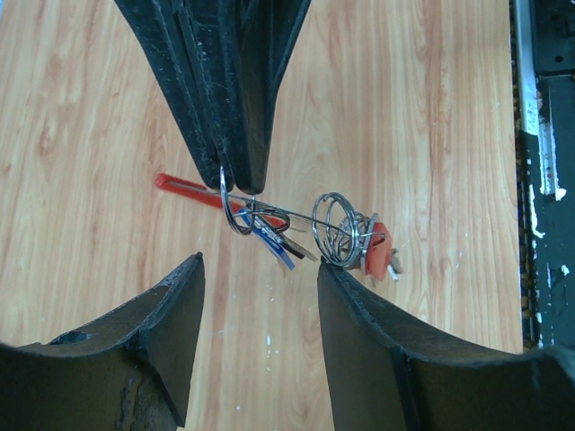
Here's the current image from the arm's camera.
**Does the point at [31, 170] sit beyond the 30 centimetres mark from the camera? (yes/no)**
Yes

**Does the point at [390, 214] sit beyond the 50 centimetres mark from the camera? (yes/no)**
No

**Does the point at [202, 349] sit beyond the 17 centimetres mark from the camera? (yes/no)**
Yes

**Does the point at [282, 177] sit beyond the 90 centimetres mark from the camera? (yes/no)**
No

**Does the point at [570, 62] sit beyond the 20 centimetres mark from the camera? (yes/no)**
Yes

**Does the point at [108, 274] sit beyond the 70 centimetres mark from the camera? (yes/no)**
No

